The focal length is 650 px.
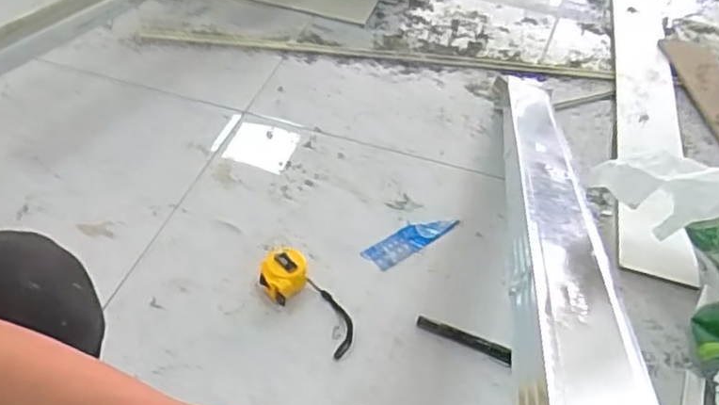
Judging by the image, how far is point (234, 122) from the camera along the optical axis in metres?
1.113

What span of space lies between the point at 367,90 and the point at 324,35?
0.846 feet

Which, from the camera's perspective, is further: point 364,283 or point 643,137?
point 643,137

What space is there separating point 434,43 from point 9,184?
2.790ft

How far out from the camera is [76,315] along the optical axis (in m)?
0.380

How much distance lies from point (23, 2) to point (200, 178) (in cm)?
52.8

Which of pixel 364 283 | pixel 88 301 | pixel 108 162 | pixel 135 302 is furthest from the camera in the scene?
pixel 108 162

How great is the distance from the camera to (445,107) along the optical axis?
1.218 metres

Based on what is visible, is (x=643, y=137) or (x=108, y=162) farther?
(x=643, y=137)

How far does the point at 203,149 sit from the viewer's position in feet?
3.462

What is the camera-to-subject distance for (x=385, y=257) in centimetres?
93.7

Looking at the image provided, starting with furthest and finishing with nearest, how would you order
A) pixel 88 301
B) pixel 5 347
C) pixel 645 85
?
pixel 645 85, pixel 88 301, pixel 5 347

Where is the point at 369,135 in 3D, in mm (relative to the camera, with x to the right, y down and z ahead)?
(16, -116, 1134)

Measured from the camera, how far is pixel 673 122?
46.20 inches

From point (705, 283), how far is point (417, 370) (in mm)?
433

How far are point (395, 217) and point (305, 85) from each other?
36.2 cm

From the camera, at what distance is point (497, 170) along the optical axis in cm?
108.7

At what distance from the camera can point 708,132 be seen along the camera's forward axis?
115.4cm

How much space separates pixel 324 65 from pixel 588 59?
52.9 centimetres

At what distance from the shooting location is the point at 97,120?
1.060 m

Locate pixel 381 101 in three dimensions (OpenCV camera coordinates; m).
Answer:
(0.040, -0.186, 1.210)

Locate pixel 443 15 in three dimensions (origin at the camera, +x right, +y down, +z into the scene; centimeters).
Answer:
(18.1, -40.4, 143.9)

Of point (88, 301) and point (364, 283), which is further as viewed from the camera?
point (364, 283)
